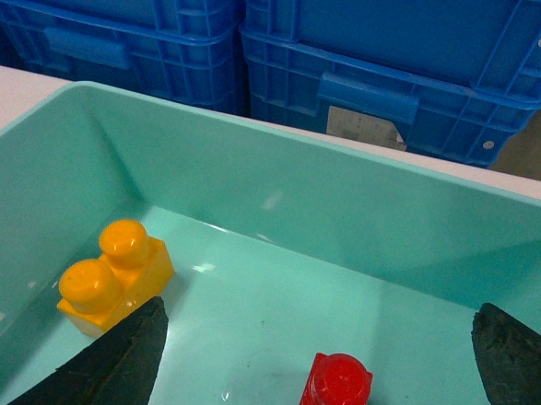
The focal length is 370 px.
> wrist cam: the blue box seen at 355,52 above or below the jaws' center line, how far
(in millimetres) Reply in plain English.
Nudge it 39 mm up.
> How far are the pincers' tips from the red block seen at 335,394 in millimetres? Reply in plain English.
About 84 mm from the red block seen at 335,394.
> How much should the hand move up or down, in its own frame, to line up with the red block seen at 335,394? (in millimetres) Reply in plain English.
The up/down offset of the red block seen at 335,394 from the tool axis, in the end effector's frame, is 77 mm down.
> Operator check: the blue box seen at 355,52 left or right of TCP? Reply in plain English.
For the blue box seen at 355,52, it's right.
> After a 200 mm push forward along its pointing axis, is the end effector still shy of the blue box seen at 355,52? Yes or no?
yes
